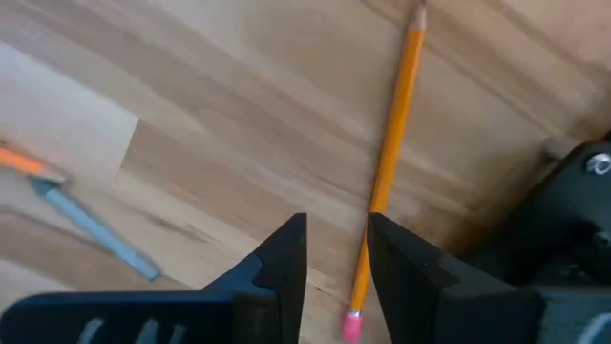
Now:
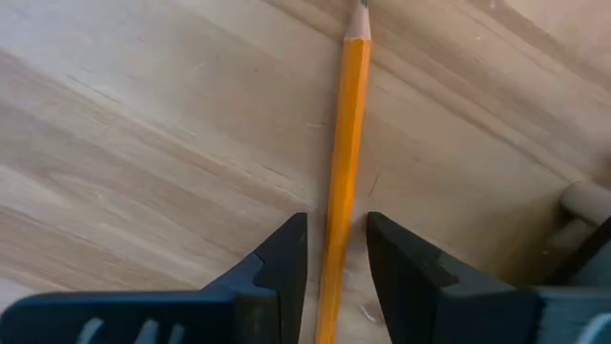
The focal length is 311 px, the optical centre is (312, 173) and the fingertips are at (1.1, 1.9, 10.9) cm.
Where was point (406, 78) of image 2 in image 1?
[444, 56]
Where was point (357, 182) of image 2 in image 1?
[405, 130]
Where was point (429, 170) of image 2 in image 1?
[453, 121]
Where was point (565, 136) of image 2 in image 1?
[550, 102]
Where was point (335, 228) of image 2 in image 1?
[386, 162]
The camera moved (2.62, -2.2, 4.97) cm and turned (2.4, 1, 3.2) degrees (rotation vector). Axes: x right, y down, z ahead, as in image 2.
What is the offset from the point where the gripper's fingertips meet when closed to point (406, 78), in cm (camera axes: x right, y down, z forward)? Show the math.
Match in image 1: (444, 56)
Lens distortion: small, but the parallax is too slight for a reliable depth
Depth by eye: about 9.2 cm
Right of the camera = (x - centre x) * depth / focal length = (406 - 312) * 9.2 / 311 = 2.8 cm
Down from the camera = (y - centre y) * depth / focal length = (78 - 173) * 9.2 / 311 = -2.8 cm
From the fingertips = (right, down, depth) - fingertips = (2.8, -2.8, 9.2) - (1.1, 1.9, 10.9) = (1.7, -4.7, -1.7) cm
Between the fingers? no
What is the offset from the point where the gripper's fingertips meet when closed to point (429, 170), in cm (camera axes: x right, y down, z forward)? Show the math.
Match in image 1: (453, 121)
Lens distortion: small
Without the rotation = (453, 121) rotated by (-2.4, -1, -3.2) degrees = (443, 127)
Parallax in y = 127 - 170 = -43 px
Pixels from centre = 127 - 173 = -46 px
Depth = (focal length * move down - pixels from centre * move ahead) / parallax = (311 * (-2.2) - (-46) * 4.97) / (-43) = (-684.2 - (-228.62)) / (-43) = -455.58 / (-43) = 10.6 cm
Right of the camera = (x - centre x) * depth / focal length = (429 - 312) * 10.6 / 311 = 4.0 cm
Down from the camera = (y - centre y) * depth / focal length = (170 - 173) * 10.6 / 311 = -0.1 cm
From the fingertips = (right, down, depth) - fingertips = (4.0, -0.1, 10.6) - (1.1, 1.9, 10.9) = (2.9, -2.0, -0.3) cm
Between the fingers? no
